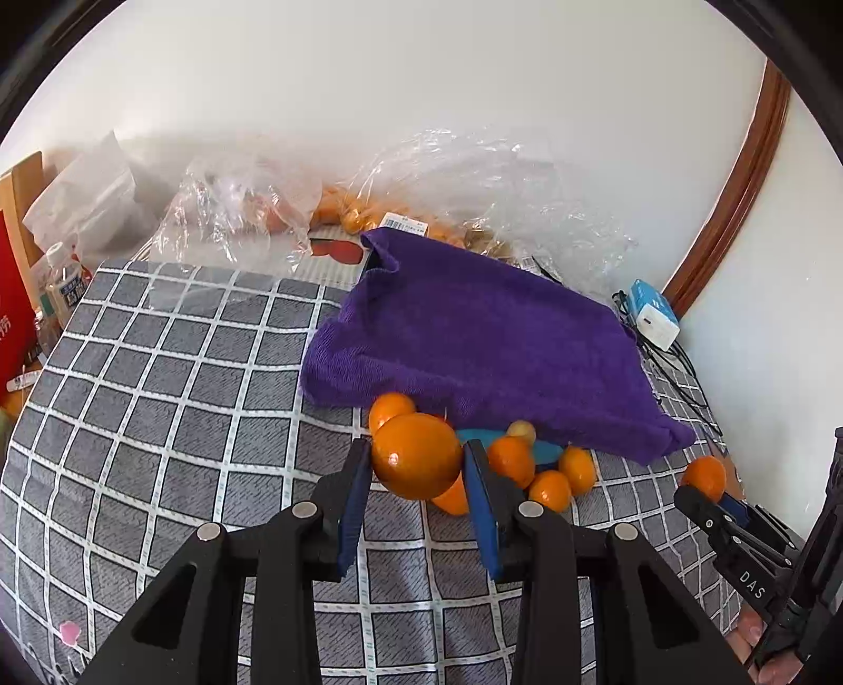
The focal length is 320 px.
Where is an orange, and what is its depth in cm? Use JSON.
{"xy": [417, 452], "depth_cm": 10.7}
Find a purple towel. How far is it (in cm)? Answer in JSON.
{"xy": [487, 343], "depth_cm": 30.6}
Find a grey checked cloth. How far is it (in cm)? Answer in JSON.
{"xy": [168, 417], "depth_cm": 16.7}
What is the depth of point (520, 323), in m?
0.348
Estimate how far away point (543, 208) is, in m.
0.414
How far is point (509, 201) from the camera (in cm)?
41.7
